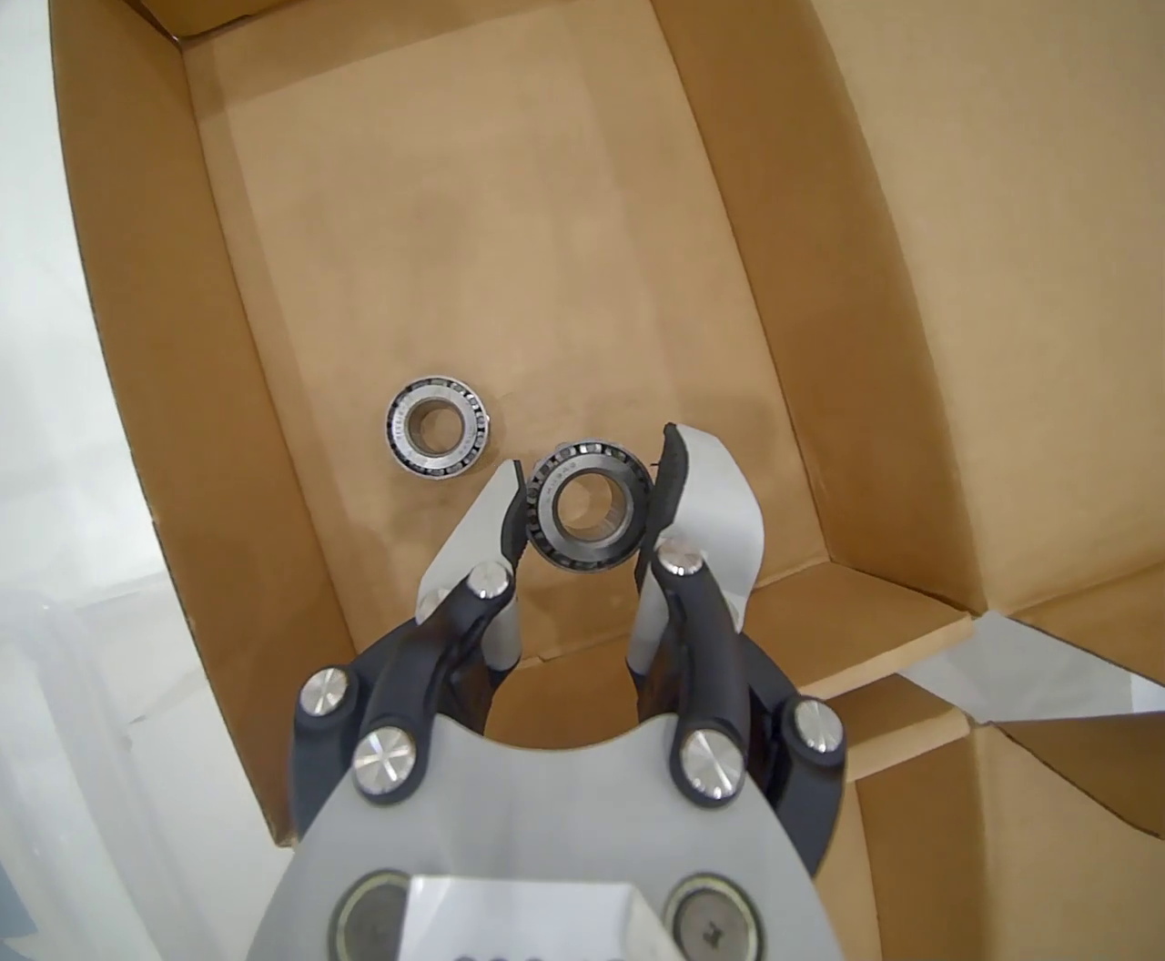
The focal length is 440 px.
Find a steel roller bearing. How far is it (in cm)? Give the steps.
Location: (601, 545)
Edge pixels: (574, 571), (598, 440)
Size in pixels = √((598 − 574)² + (571 − 440)²) = 133 px
Real size ≈ 3.7 cm
Depth = focal length × real size / size in pixels = 440 × 3.7 / 133 = 12.2 cm
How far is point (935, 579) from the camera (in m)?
0.124
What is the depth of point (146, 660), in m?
0.174
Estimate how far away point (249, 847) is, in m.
0.177
